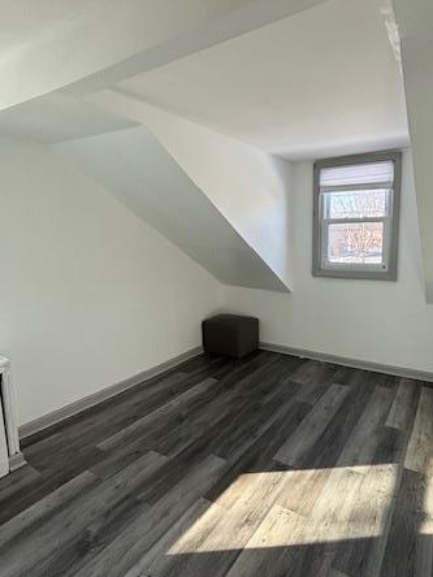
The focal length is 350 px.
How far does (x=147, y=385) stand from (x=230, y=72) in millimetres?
2763

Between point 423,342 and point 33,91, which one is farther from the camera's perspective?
point 423,342

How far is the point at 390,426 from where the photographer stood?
8.16ft

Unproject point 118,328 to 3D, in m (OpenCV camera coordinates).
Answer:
(-0.86, 0.35, 3.25)

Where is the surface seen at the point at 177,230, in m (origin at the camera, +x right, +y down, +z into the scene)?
(-0.35, -0.55, 3.31)

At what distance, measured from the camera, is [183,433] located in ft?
8.55

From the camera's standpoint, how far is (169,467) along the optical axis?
225 cm

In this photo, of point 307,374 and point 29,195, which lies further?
point 307,374

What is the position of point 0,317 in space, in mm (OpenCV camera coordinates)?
(-1424, 189, 2483)

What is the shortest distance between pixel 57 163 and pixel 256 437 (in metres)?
2.48

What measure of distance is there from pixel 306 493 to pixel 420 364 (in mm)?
1956

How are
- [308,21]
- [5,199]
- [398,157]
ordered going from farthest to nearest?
[398,157] → [5,199] → [308,21]

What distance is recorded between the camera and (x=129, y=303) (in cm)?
331

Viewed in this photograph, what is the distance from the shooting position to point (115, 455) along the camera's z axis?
2409 mm

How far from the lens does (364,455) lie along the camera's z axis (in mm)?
2211

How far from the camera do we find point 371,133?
2.51 m

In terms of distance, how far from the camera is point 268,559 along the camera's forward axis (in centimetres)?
157

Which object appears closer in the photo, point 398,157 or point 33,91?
point 33,91

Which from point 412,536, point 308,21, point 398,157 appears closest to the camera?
point 308,21

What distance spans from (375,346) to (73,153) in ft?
10.5

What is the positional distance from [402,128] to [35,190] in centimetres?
267

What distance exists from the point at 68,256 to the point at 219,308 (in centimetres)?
207

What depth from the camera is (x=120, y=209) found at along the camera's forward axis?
312 centimetres
